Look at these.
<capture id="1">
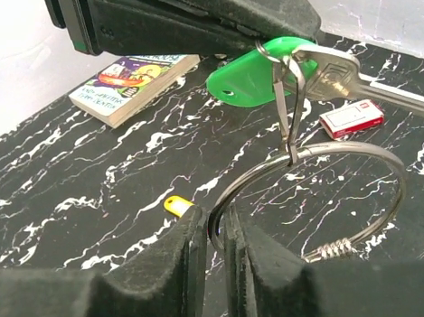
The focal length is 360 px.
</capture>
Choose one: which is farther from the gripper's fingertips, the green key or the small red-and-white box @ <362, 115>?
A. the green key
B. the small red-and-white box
B
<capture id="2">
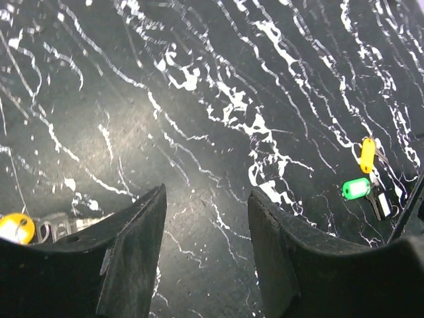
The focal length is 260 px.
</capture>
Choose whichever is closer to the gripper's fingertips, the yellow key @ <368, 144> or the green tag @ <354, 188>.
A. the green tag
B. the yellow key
A
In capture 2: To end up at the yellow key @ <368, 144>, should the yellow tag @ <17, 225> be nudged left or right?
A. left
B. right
B
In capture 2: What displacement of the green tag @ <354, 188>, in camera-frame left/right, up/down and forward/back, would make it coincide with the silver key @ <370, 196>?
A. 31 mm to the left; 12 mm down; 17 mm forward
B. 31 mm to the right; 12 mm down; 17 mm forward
B
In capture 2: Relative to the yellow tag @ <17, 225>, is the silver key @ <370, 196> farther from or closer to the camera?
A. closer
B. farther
B
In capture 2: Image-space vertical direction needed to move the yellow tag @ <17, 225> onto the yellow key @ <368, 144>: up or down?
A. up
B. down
A
